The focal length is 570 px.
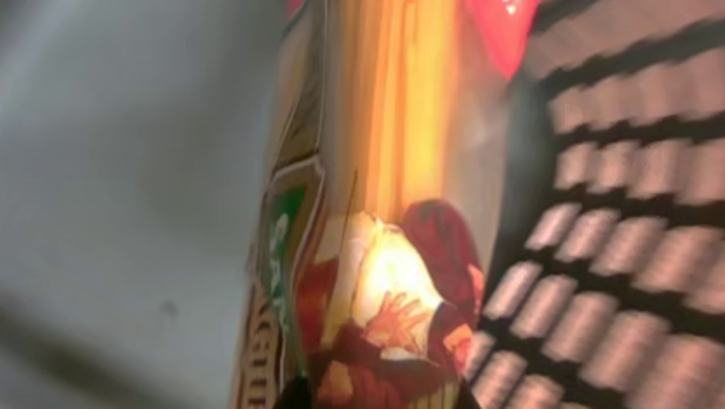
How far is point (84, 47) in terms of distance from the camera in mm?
229

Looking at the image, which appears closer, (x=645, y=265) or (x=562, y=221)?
(x=645, y=265)

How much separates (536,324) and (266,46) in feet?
0.523

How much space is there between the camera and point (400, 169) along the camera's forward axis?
0.077 metres

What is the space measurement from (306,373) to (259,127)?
0.592ft

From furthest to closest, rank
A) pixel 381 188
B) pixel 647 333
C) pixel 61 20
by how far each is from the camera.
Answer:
pixel 61 20 > pixel 647 333 > pixel 381 188

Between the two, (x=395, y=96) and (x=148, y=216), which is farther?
(x=148, y=216)

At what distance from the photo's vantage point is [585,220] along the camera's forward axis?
22.6 cm

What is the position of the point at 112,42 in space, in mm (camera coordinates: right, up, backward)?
(-103, 66, -231)

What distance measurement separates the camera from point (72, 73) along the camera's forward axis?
22.9 cm

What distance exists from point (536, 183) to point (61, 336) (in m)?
0.217

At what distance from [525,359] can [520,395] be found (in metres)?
0.014

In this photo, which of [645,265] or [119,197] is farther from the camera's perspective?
[119,197]

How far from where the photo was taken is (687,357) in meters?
0.161

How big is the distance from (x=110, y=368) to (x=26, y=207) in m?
0.076

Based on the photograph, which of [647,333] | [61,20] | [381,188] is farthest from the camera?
[61,20]

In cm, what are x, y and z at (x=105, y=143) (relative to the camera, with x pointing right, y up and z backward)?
(-10.7, 2.5, -23.5)

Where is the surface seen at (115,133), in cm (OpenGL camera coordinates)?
(-10.3, 3.0, -23.6)

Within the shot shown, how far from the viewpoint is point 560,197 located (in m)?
0.245

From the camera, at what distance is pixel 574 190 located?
0.238 meters

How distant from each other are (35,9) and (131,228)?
3.72 inches

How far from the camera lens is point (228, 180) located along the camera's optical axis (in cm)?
24.5

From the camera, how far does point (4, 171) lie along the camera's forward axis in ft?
0.749
